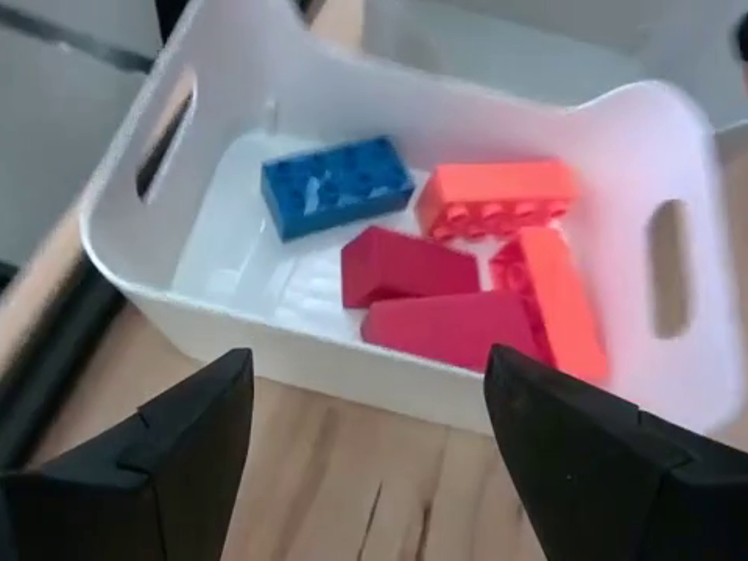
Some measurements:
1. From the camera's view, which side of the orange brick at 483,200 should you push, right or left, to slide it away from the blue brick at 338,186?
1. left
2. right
1
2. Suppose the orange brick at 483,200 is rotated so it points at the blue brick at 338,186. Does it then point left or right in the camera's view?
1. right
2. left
2
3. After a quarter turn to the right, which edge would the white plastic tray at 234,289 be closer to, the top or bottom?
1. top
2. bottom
1
